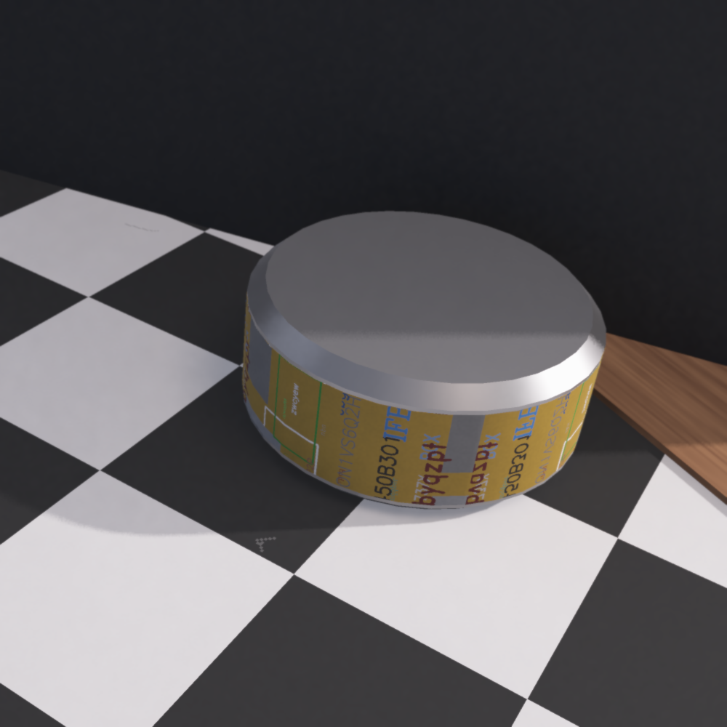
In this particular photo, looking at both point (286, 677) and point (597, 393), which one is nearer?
point (286, 677)

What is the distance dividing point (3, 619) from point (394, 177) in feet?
0.534

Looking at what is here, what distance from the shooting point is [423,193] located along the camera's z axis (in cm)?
29.1

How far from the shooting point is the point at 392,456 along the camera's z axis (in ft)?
0.701

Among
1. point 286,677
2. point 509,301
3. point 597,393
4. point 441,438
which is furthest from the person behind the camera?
point 597,393

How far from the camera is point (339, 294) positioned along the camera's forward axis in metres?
0.231

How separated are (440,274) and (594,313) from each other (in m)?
0.037

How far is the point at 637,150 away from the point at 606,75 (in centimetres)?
2.1

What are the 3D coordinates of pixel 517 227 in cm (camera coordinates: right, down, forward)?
(4.3, -3.8, 28.6)

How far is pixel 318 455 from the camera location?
22.1 cm

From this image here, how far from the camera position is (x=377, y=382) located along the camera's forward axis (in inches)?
8.16

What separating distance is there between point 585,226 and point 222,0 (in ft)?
0.390

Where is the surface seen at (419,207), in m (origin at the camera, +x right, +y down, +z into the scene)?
(0.016, -0.045, 0.294)

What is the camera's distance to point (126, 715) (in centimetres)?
17.6

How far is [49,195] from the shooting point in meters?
0.330

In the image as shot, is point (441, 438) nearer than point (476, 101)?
Yes

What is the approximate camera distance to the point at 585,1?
0.818 feet
